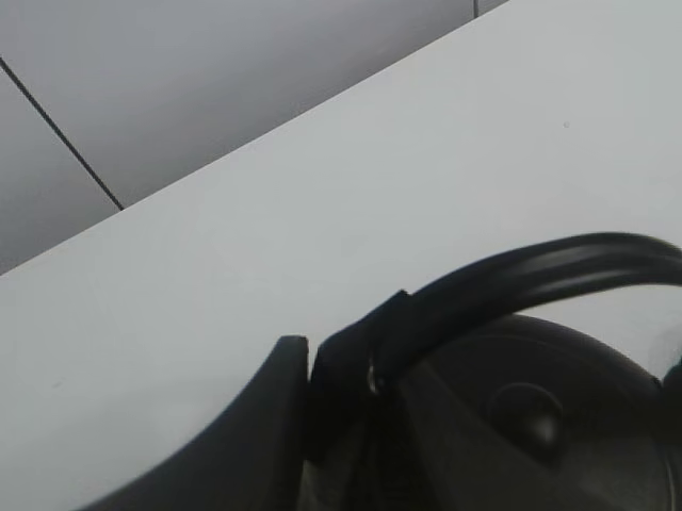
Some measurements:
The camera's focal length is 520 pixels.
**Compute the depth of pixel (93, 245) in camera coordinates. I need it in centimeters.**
Around 40.6cm.

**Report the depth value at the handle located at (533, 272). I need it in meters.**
Approximately 0.086m.

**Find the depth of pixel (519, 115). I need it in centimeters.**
Pixel (519, 115) sits about 37.3cm away.

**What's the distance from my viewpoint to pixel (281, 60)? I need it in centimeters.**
That's 45.5cm.

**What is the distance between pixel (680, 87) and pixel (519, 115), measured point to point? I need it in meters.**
I'd say 0.101m.

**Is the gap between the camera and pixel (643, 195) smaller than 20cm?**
No

